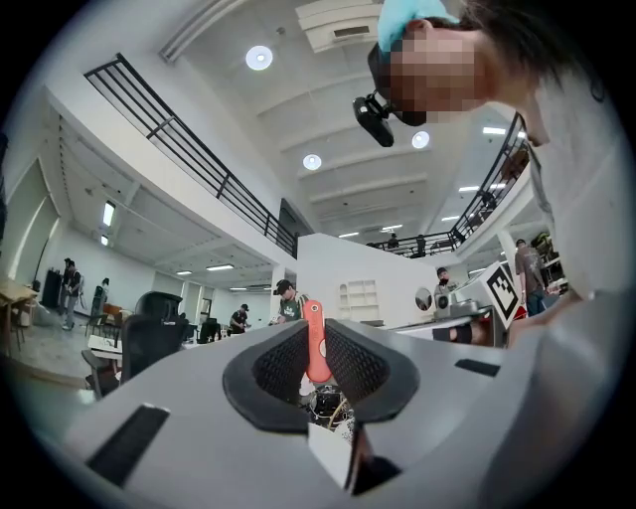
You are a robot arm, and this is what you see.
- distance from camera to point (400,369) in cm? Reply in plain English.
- It's roughly 5 cm from the lens.
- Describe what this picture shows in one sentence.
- A fisheye view past a gripper's black textured fingers, with a reddish-orange object between them, shows a large white room with upper-level railings, several people in the background and a person with a blurred face leaning in from the upper right.
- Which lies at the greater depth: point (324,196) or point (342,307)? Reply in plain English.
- I think point (324,196).
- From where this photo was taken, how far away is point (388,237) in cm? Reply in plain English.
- Roughly 603 cm.
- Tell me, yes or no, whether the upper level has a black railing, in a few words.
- Yes, it has a black railing.
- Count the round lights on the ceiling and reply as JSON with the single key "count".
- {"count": 3}
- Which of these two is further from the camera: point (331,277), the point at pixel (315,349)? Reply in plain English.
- Point (331,277), it's more distant.
